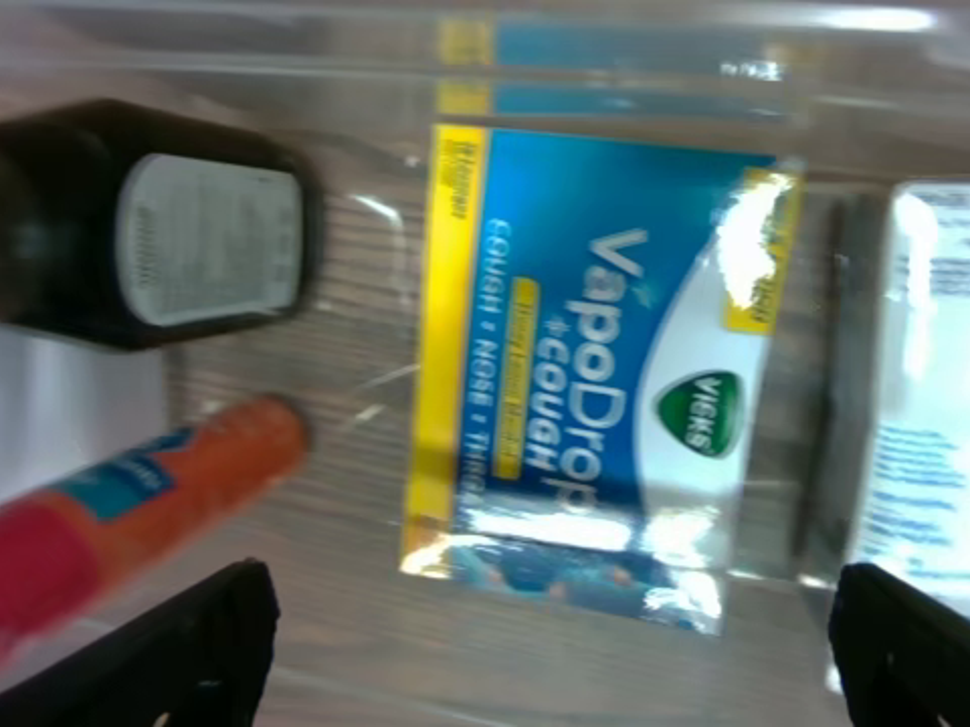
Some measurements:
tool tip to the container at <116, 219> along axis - 0.062 m
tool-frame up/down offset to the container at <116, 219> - Up 0.042 m
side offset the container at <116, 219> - Left 0.088 m
